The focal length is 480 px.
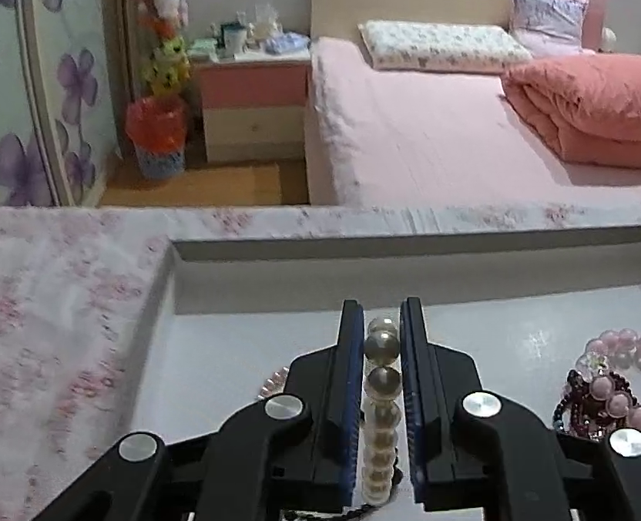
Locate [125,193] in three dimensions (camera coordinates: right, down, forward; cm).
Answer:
(-80.3, -24.9, 182.5)

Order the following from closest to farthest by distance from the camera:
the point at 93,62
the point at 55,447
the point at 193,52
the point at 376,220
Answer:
the point at 55,447, the point at 376,220, the point at 93,62, the point at 193,52

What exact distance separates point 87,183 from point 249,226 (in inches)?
63.84

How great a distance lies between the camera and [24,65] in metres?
1.165

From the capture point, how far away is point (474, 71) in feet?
5.404

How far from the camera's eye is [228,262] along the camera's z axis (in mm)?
276

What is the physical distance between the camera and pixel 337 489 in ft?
0.226

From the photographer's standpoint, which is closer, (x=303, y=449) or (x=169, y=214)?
(x=303, y=449)

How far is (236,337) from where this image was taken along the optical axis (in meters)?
0.257

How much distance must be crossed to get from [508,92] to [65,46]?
5.128 feet

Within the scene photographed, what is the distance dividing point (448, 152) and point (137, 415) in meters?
1.087

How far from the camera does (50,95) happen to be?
4.348ft

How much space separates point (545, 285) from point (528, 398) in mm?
93

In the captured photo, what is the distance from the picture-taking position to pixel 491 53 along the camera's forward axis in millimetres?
1622

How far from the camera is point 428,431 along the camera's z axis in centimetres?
7.7

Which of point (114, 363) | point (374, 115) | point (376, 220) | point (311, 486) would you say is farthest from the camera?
point (374, 115)

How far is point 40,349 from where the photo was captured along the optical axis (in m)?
0.242

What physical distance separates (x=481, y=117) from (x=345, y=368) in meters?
1.401

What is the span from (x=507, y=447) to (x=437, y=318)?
0.668 feet

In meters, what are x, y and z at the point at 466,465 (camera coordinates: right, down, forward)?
(0.023, 0.034, 0.070)

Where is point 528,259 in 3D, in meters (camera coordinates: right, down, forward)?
(0.132, 0.002, 0.284)

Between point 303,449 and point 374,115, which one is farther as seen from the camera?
point 374,115
